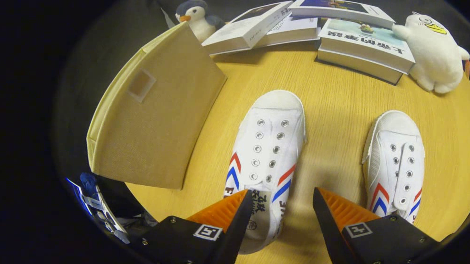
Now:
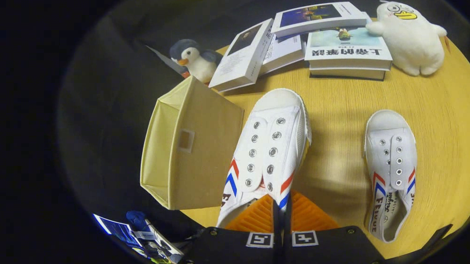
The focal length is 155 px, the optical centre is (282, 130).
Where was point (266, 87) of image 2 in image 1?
[262, 60]
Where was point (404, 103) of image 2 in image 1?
[413, 112]
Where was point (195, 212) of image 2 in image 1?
[138, 189]
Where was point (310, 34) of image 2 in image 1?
[329, 19]
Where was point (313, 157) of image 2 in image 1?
hidden
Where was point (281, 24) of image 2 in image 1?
[302, 5]
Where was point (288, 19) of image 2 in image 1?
[310, 3]
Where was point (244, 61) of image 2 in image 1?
[247, 26]
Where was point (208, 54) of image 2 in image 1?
[212, 17]
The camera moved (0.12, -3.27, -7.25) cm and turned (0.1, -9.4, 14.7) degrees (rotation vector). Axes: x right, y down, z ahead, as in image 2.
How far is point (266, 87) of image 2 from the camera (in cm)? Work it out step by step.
In image 1: (262, 60)
Lens distortion: too large to triangulate
Depth ≈ 39.2 cm
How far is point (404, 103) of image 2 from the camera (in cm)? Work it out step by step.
In image 1: (413, 112)
Lens distortion: too large to triangulate
Depth ≈ 23.0 cm
